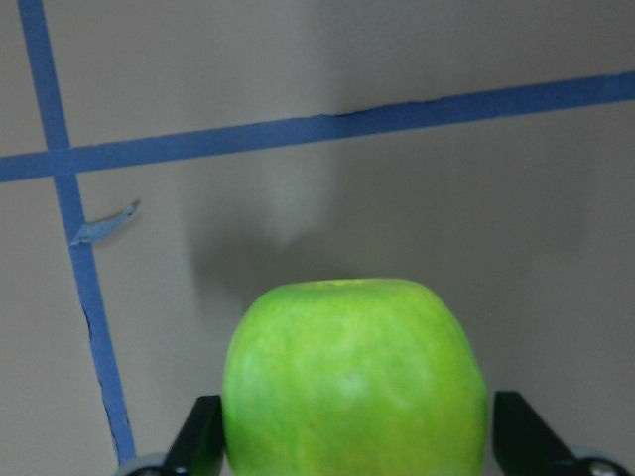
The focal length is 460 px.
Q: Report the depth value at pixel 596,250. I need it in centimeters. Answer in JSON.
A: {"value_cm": 16.8}
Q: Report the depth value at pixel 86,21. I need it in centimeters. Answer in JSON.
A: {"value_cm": 16.5}
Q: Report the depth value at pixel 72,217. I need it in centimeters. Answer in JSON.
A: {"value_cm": 17.9}
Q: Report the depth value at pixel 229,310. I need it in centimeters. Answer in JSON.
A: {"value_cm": 18.2}
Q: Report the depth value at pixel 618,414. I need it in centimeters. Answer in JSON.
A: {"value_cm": 17.9}
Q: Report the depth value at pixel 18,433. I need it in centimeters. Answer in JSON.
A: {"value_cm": 20.1}
